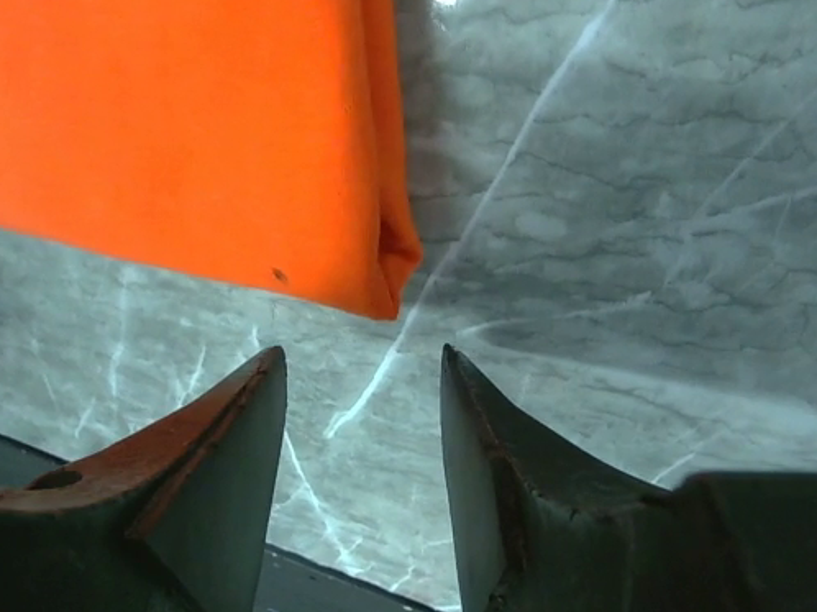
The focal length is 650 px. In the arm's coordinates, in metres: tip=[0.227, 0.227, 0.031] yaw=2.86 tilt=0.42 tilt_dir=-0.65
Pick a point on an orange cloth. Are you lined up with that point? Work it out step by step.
Orange cloth: pixel (150, 77)
Going straight down, the gripper lands at: (393, 309)
Offset right in the picture ≈ -0.043 m
Offset up in the picture ≈ 0.062 m
Picture right, in the arm's axes = (cos(yaw), sin(yaw)) = (cos(2.86), sin(2.86)) = (-0.961, 0.278)
Picture up, in the arm's axes = (-sin(yaw), cos(yaw)) = (-0.278, -0.961)
Move = offset right · picture right + offset up · picture up = -0.043 · (-0.961, 0.278) + 0.062 · (-0.278, -0.961) = (0.024, -0.072) m
New position = tip + move = (0.227, 0.227) + (0.024, -0.072) = (0.251, 0.155) m
Distance to move = √(0.024² + (-0.072)²) = 0.076 m
Lined up (within 0.02 m)? 0.076 ≥ 0.02, so no
